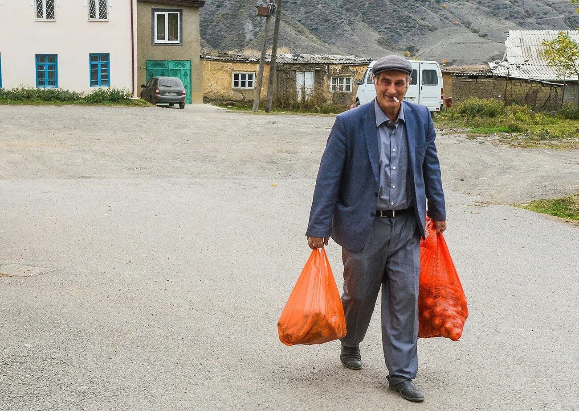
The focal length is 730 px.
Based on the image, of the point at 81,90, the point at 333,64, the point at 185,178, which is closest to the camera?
the point at 185,178

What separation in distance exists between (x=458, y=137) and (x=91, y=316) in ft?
53.9

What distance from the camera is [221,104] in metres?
43.8

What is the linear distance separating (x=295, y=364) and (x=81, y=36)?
34572 millimetres

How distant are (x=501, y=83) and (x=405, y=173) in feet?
112

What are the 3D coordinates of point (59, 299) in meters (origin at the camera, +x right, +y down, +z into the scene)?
(-1.82, 0.74, 5.76)

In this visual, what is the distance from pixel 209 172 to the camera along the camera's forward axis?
43.8ft

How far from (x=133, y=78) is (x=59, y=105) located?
27.3ft

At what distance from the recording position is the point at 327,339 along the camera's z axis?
4.11 metres

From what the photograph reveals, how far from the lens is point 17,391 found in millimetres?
3982

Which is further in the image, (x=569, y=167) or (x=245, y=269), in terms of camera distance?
(x=569, y=167)

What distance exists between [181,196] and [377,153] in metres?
7.03

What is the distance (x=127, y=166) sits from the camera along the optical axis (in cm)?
1399

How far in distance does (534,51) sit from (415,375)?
4472 cm

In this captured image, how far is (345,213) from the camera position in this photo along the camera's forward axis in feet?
13.6

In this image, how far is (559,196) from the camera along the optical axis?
37.7ft

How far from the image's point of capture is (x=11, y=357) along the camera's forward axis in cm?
448

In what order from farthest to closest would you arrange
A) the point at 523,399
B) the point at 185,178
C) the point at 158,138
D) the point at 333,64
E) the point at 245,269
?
the point at 333,64
the point at 158,138
the point at 185,178
the point at 245,269
the point at 523,399

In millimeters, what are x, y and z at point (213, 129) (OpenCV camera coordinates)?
(-2215, -2195, 21109)

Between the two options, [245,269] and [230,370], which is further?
[245,269]

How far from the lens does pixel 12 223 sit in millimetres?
8625

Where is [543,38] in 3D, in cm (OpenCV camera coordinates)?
(1621, -1067, 4653)

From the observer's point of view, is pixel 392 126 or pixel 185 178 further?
pixel 185 178
